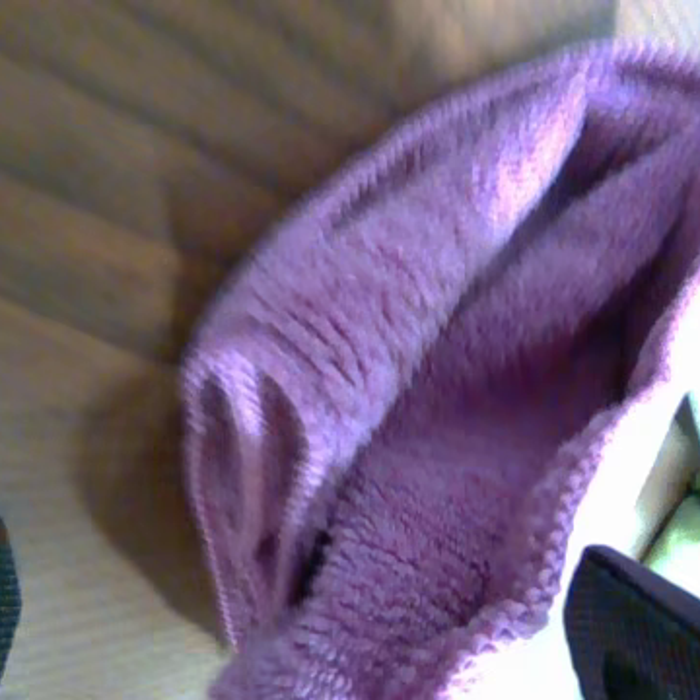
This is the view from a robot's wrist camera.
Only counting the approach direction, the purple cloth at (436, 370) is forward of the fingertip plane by 0.038 meters.
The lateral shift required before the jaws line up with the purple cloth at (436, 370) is 0.031 meters right.
